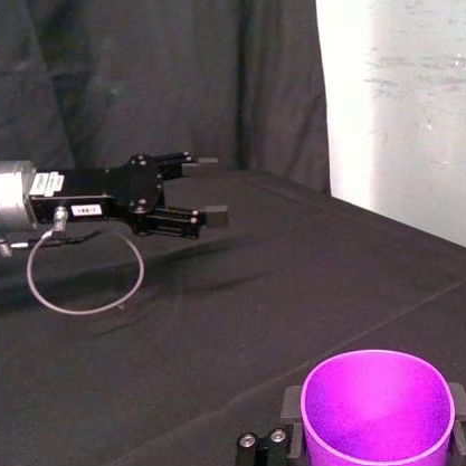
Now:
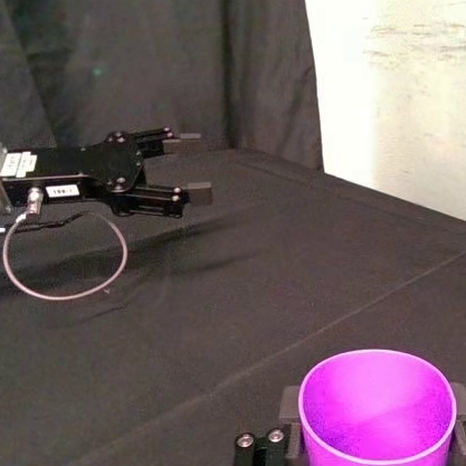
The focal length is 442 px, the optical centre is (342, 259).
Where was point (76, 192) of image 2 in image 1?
[99, 212]
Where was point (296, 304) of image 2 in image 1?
[305, 325]
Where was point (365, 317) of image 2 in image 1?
[372, 340]
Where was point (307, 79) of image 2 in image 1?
[318, 105]
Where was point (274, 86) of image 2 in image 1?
[285, 111]
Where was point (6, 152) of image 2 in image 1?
[35, 172]
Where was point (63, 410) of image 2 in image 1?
[79, 422]
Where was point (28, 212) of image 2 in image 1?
[54, 230]
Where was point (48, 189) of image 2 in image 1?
[73, 208]
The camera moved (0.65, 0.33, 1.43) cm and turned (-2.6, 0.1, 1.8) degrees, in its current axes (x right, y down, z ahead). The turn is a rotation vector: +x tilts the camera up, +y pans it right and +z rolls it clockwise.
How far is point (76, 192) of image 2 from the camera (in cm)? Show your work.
In image 1: (99, 212)
Lens distortion: small
With the camera's turn undone = (99, 212) rotated by (2.6, -0.1, -1.8) degrees = (95, 199)
Parallax in x = 95 − 76 = 19 px
Pixels from centre = 95 − 342 = -247 px
Depth = (focal length × move right − pixels from centre × move ahead) / parallax = (442 × 0.65 − (-247) × 1.43) / 19 = (287.3 − (-353.21)) / 19 = 640.51 / 19 = 33.7 cm
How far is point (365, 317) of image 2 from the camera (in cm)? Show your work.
In image 1: (372, 340)
Lens distortion: small
With the camera's turn undone = (372, 340) rotated by (2.6, -0.1, -1.8) degrees = (373, 318)
Parallax in x = 373 − 365 = 8 px, too small to triangulate
Estimated depth ≈ 34.8 cm
